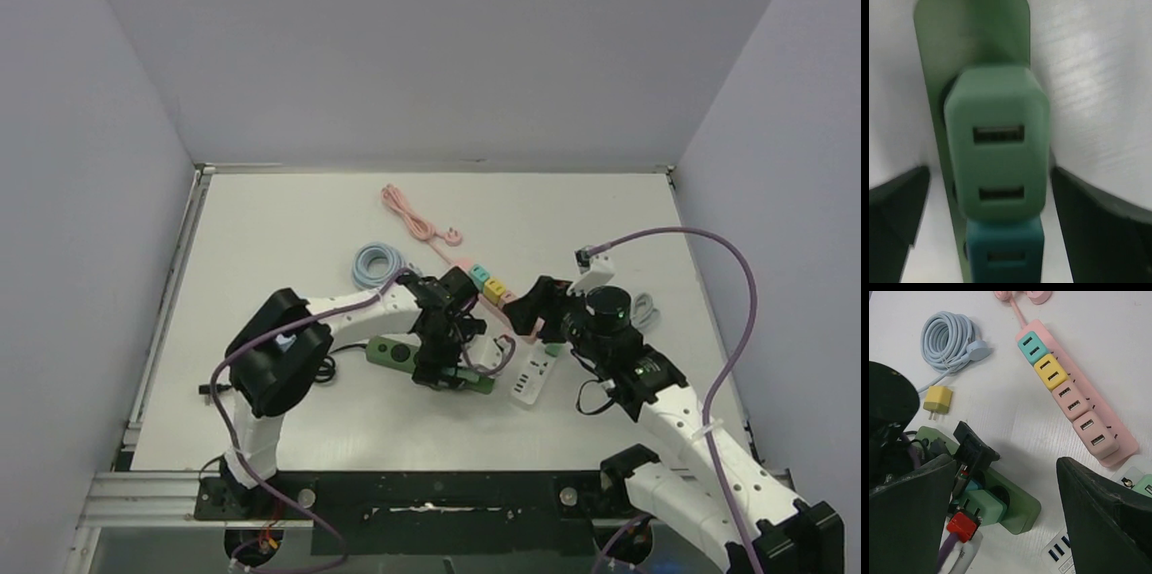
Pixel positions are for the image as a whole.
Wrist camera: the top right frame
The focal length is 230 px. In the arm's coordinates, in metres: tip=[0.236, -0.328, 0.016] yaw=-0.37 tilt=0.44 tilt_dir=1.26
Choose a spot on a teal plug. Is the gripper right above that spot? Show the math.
Teal plug: pixel (1003, 253)
Where the gripper would land: (989, 168)
Offset right in the image ≈ 0.010 m
Offset up in the image ≈ 0.013 m (measured parallel to the ground, though from here the point appears below the landing spot)
Image right, in the arm's axes = (cos(yaw), sin(yaw)) = (cos(-0.37), sin(-0.37)) = (0.932, -0.362)
Image up, in the arm's axes = (-sin(yaw), cos(yaw)) = (0.362, 0.932)
Move = offset right × image right + offset up × image up = 0.010 × (0.932, -0.362) + 0.013 × (0.362, 0.932) = (0.014, 0.008) m
New position = tip + move = (0.236, -0.328) + (0.014, 0.008) = (0.250, -0.320) m
Length of the move = √(0.014² + 0.008²) = 0.016 m
Lined up (within 0.02 m)? 0.016 < 0.02, so yes
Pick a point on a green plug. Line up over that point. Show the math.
Green plug: pixel (997, 141)
Where the gripper would land: (989, 168)
Offset right in the image ≈ 0.008 m
Offset up in the image ≈ 0.054 m
Image right, in the arm's axes = (cos(yaw), sin(yaw)) = (cos(-0.37), sin(-0.37)) = (0.932, -0.362)
Image up, in the arm's axes = (-sin(yaw), cos(yaw)) = (0.362, 0.932)
Move = offset right × image right + offset up × image up = 0.008 × (0.932, -0.362) + 0.054 × (0.362, 0.932) = (0.027, 0.047) m
New position = tip + move = (0.236, -0.328) + (0.027, 0.047) = (0.263, -0.281) m
Length of the move = √(0.027² + 0.047²) = 0.054 m
Already lined up (within 0.02 m)? 0.054 ≥ 0.02, so no
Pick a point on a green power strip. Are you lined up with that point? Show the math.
Green power strip: pixel (973, 35)
Where the gripper would land: (989, 168)
Offset right in the image ≈ -0.003 m
Offset up in the image ≈ 0.078 m
Image right, in the arm's axes = (cos(yaw), sin(yaw)) = (cos(-0.37), sin(-0.37)) = (0.932, -0.362)
Image up, in the arm's axes = (-sin(yaw), cos(yaw)) = (0.362, 0.932)
Move = offset right × image right + offset up × image up = -0.003 × (0.932, -0.362) + 0.078 × (0.362, 0.932) = (0.025, 0.074) m
New position = tip + move = (0.236, -0.328) + (0.025, 0.074) = (0.261, -0.254) m
Length of the move = √(0.025² + 0.074²) = 0.078 m
Lined up (within 0.02 m)? 0.078 ≥ 0.02, so no
